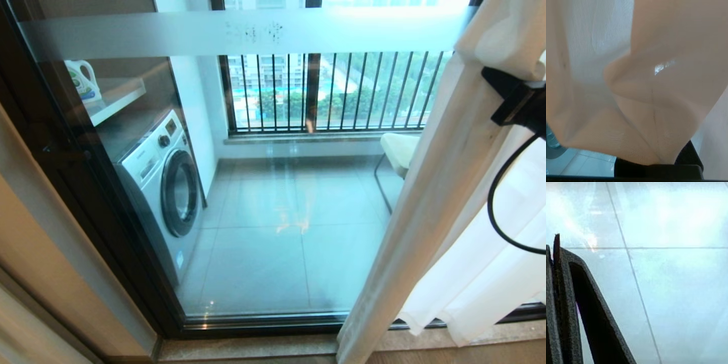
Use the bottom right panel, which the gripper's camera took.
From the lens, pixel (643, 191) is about 78cm away.
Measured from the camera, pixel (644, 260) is 90cm away.
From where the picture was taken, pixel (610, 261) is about 89cm away.
